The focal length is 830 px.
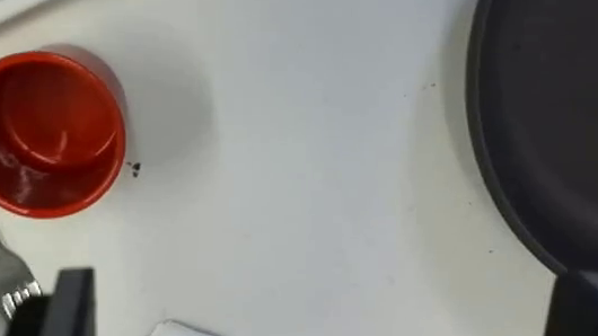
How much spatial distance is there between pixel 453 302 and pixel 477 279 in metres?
0.02

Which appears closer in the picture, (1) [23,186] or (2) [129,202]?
(1) [23,186]

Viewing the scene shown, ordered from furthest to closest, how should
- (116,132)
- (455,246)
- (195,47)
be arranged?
(455,246) > (195,47) > (116,132)

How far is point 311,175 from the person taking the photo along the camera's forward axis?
530 mm

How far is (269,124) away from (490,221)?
0.503 ft

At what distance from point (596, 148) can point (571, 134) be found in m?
0.02

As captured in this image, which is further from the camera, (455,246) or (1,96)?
(455,246)

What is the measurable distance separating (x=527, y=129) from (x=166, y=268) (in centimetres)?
23.9

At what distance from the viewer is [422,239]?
0.55 meters

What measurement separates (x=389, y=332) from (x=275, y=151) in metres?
0.15

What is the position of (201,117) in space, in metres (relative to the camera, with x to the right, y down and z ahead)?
(-0.061, -0.031, 0.512)

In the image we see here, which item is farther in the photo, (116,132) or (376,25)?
(376,25)

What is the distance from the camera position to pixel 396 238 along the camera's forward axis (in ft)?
1.79

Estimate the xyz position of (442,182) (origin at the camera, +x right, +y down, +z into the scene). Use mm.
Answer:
(87, 9, 538)

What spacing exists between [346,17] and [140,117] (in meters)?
0.14

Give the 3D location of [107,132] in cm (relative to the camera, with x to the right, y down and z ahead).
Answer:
(-11.8, -2.2, 50.3)

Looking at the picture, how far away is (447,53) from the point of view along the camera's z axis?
1.688 feet

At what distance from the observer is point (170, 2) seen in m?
0.49

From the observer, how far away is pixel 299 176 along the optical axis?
52.9cm

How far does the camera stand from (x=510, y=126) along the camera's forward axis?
0.52 meters

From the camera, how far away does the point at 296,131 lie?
0.52 m

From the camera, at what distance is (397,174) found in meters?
0.53

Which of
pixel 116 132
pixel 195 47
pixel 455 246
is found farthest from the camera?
pixel 455 246
